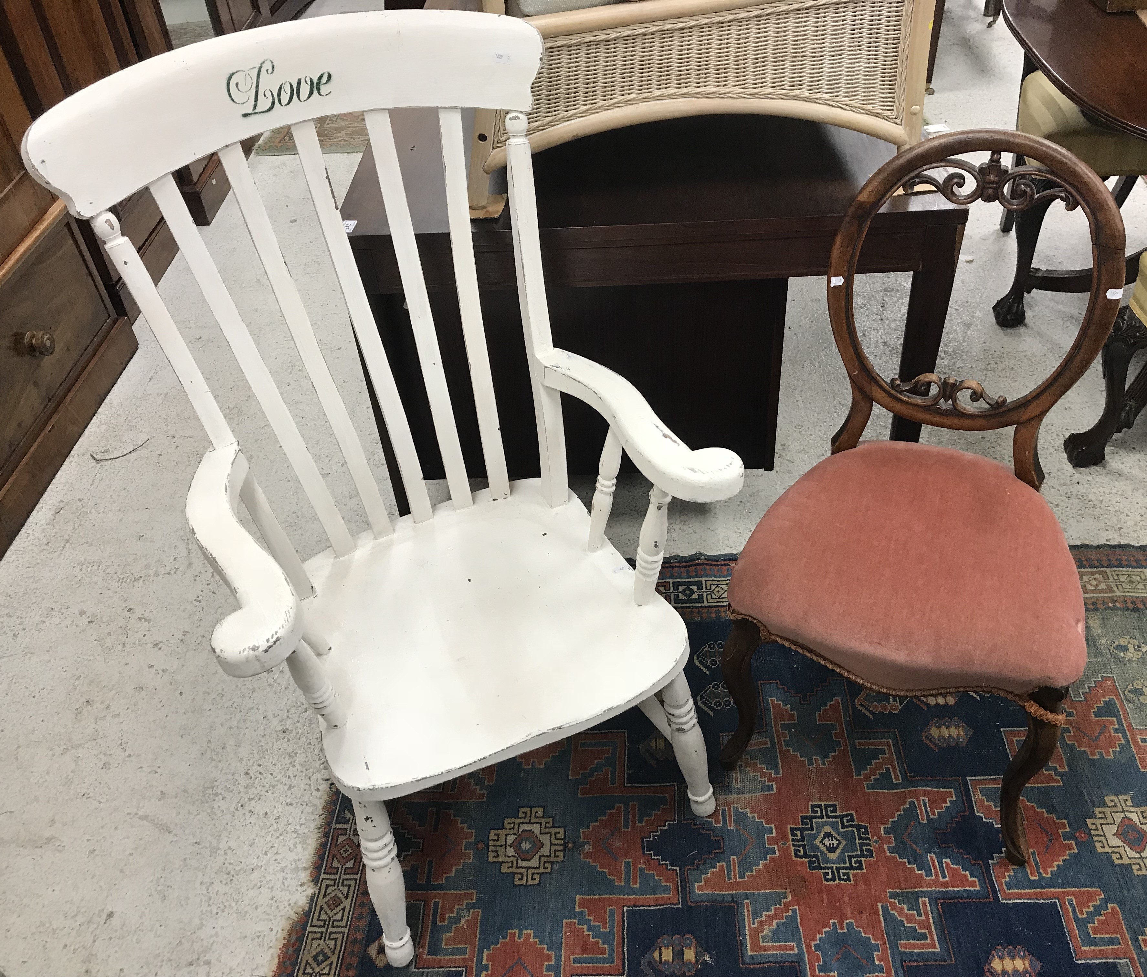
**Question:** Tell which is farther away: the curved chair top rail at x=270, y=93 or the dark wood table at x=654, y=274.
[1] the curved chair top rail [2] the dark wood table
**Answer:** [2] the dark wood table

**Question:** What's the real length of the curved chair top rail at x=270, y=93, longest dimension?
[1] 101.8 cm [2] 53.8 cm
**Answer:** [2] 53.8 cm

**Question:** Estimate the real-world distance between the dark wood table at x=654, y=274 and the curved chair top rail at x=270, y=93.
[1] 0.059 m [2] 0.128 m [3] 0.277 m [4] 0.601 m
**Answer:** [4] 0.601 m

